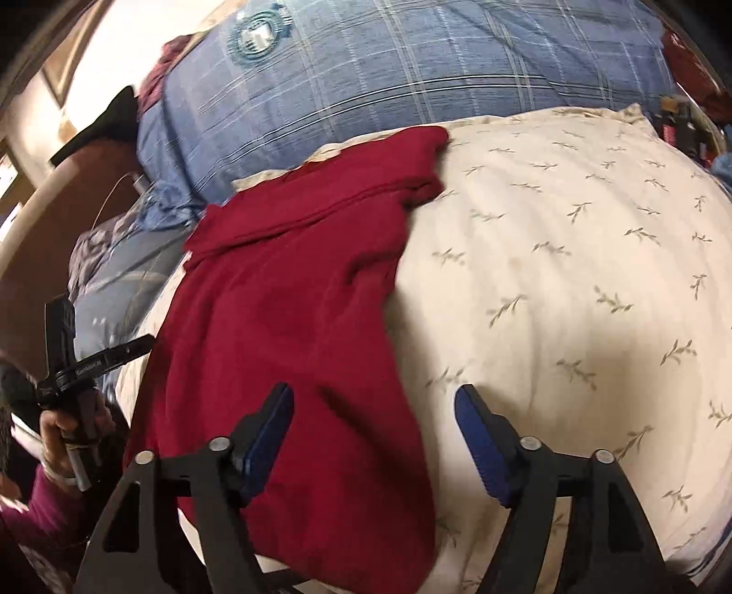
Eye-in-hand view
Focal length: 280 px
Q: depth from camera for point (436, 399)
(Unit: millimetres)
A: 138 mm
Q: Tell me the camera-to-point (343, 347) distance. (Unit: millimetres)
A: 157 mm
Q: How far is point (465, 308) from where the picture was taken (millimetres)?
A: 151 mm
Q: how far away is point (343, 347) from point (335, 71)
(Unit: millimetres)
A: 447 mm
